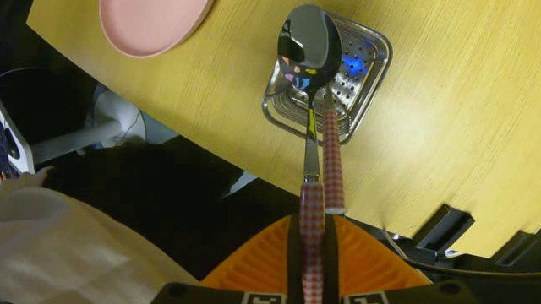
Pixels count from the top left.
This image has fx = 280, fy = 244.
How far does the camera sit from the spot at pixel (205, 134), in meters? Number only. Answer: 0.325
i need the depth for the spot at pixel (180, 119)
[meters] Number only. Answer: 0.328
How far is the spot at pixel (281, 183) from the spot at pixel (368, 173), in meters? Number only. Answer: 0.099
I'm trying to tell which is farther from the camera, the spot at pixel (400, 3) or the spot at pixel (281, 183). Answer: spot at pixel (281, 183)
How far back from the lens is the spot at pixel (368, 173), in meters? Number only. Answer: 0.286
